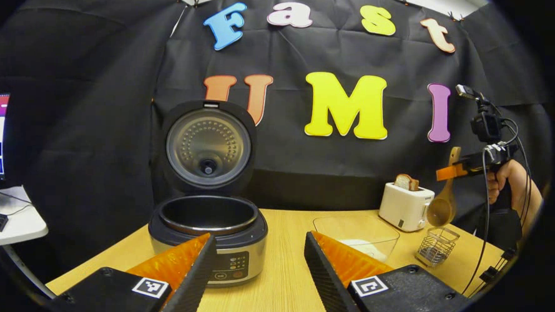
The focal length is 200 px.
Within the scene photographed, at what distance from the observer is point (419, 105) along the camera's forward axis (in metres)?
0.619

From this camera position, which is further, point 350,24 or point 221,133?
point 350,24

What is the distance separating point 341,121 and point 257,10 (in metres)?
0.767

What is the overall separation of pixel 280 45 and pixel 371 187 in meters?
0.769

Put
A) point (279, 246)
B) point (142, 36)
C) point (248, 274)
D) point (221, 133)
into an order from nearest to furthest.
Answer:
point (248, 274) → point (221, 133) → point (279, 246) → point (142, 36)

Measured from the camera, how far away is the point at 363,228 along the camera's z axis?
537 millimetres

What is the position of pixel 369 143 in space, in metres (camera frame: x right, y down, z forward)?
(0.347, -0.050, 0.690)

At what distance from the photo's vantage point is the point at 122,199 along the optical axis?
26.45 inches

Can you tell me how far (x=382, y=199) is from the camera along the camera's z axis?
666mm

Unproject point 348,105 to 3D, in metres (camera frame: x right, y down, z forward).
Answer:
(0.270, -0.212, 0.691)

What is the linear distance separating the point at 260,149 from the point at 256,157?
1.55 inches

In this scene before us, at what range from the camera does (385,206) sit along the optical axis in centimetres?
63.8

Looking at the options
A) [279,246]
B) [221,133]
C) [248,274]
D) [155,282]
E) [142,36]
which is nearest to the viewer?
[155,282]

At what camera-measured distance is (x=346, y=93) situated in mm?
691

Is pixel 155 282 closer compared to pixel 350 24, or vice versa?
pixel 155 282

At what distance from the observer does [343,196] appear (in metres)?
0.745

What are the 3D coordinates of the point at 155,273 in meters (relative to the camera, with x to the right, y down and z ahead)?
(-0.066, 0.075, 0.076)

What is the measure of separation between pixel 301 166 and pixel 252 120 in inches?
15.14

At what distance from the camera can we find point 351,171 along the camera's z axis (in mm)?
715

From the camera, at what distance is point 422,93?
2.006 feet

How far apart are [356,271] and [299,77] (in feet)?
2.519

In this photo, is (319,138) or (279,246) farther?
(319,138)

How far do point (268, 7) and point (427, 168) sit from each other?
44.24 inches
